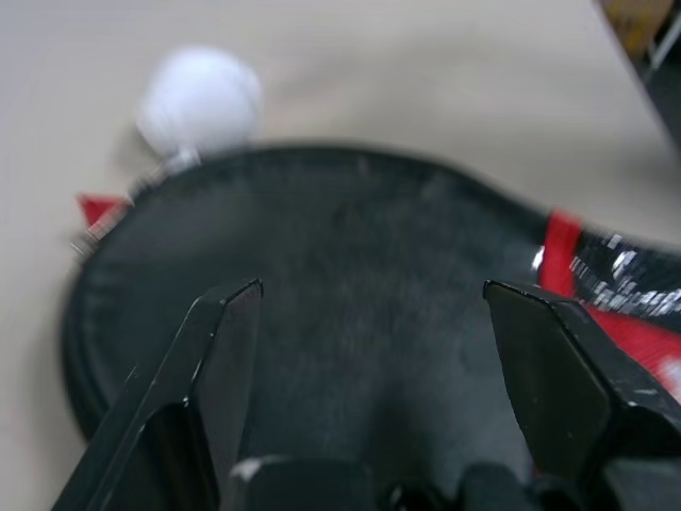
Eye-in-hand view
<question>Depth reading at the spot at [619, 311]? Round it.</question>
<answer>0.16 m</answer>
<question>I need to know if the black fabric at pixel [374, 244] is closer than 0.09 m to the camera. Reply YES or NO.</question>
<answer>NO</answer>
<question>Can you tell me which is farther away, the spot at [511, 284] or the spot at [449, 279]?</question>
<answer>The spot at [449, 279]</answer>
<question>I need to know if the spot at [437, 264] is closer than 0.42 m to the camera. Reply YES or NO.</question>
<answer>YES</answer>
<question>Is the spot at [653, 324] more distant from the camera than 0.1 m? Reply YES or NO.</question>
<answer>YES</answer>
